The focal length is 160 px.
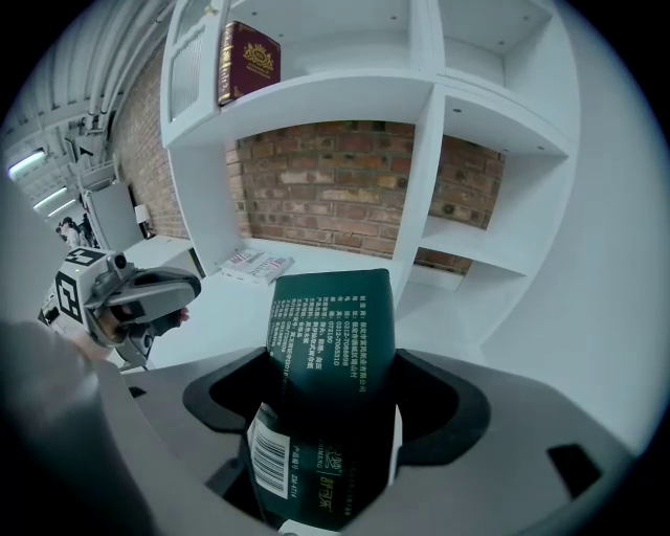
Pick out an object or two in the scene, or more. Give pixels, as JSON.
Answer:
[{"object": "dark red book", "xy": [245, 63]}]

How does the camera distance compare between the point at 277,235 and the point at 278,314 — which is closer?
the point at 278,314

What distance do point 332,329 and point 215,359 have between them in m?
0.08

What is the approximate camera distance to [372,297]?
10.1 centimetres

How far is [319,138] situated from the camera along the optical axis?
0.45 m

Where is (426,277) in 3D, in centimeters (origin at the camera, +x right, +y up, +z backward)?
(34.1, -2.3, -51.3)

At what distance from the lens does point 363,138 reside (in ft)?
1.35

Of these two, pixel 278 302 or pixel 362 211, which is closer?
pixel 278 302

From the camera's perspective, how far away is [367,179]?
18.92 inches

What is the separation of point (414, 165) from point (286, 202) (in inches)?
19.47

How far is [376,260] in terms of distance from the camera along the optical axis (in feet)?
1.79

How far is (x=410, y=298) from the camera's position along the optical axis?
47.2 cm

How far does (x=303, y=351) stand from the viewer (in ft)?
0.31

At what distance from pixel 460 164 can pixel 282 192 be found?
2.137 ft

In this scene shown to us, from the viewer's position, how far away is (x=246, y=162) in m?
0.56

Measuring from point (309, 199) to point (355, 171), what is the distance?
20.6cm

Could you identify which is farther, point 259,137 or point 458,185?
point 259,137

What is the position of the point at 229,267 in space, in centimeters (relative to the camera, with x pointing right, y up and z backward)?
(-40.5, 1.6, -56.8)
